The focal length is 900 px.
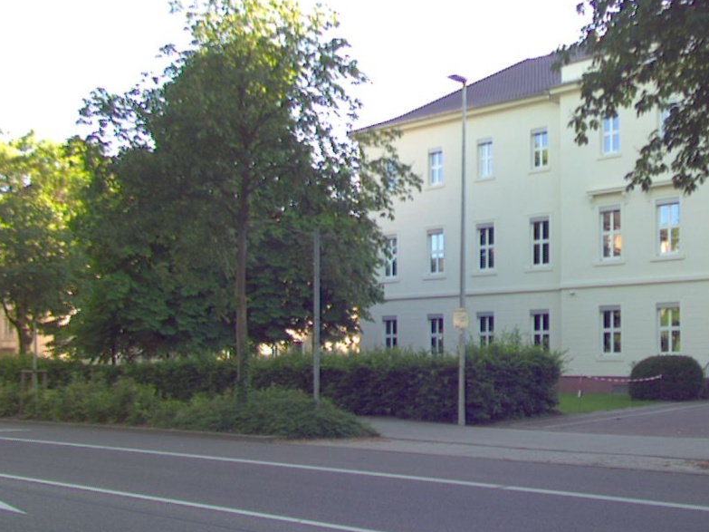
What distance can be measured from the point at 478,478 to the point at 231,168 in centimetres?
1029

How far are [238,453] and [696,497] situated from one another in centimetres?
863

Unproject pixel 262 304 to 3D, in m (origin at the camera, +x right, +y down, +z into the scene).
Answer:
(-3.34, 1.40, 33.69)

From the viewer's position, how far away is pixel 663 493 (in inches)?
400

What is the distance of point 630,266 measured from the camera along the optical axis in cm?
3620

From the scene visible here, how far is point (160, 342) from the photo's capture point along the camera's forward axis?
127 feet

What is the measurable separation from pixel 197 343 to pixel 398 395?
37.9 ft

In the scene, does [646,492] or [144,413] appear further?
[144,413]

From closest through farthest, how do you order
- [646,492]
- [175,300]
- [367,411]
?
1. [646,492]
2. [367,411]
3. [175,300]

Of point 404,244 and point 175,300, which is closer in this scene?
point 175,300

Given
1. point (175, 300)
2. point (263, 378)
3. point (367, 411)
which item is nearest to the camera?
point (367, 411)

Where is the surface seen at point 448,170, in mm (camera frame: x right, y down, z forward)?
(4619, -4461, 43991)

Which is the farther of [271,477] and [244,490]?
[271,477]

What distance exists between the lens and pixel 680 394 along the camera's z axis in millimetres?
29102

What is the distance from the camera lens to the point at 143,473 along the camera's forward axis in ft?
40.9

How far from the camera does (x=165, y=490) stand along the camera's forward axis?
10.6m

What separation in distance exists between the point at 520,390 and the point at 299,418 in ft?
22.9

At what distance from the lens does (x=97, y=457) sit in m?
15.0

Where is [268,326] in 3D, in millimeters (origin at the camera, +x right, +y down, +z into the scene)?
(-3176, 2244, 34153)

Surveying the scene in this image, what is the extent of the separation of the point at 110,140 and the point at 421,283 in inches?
982

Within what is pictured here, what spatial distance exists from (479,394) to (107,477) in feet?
38.8

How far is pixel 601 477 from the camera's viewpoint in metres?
12.0

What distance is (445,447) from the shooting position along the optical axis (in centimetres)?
1737
